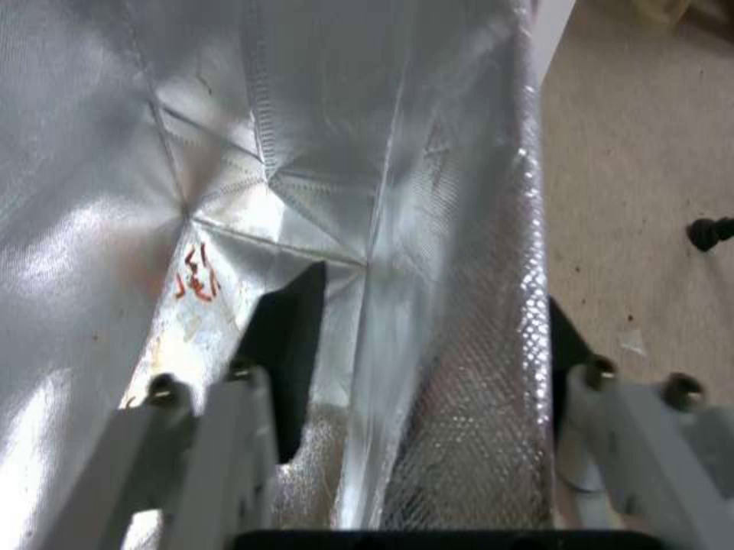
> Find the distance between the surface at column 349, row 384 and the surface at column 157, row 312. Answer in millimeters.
Roughly 176 mm in a straight line.
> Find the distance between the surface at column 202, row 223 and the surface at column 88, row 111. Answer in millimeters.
Roughly 132 mm in a straight line.
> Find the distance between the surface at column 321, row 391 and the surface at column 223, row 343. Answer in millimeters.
Roughly 95 mm in a straight line.
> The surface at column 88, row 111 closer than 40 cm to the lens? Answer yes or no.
Yes.
